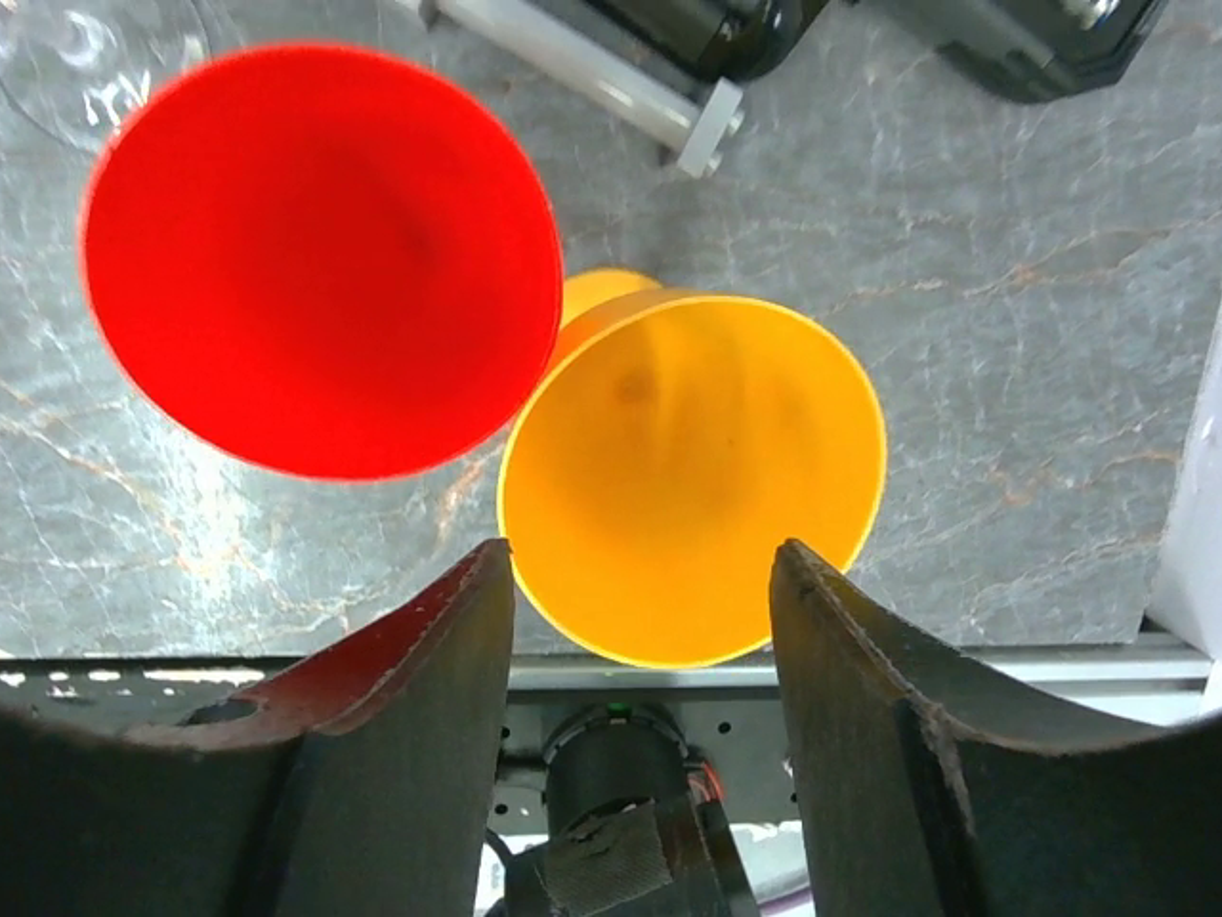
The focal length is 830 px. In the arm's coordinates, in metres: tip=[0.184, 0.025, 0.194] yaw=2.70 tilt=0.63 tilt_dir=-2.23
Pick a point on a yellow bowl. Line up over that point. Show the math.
Yellow bowl: at (724, 478)
Spot straight below the gripper: (575, 376)
Error right in the picture ≈ 0.037 m
Error up in the picture ≈ -0.013 m
Picture right, in the arm's axes = (cos(yaw), sin(yaw)) = (cos(2.70), sin(2.70)) = (-0.904, 0.427)
Picture up, in the arm's axes = (-sin(yaw), cos(yaw)) = (-0.427, -0.904)
Move = error right × picture right + error up × picture up = 0.037 × (-0.904, 0.427) + (-0.013) × (-0.427, -0.904) = (-0.028, 0.028) m
Target = tip + move = (0.184, 0.025) + (-0.028, 0.028) = (0.156, 0.053) m
Distance to move = √((-0.028)² + 0.028²) = 0.040 m
Lined up already (within 0.02 m)? 0.040 ≥ 0.02, so no
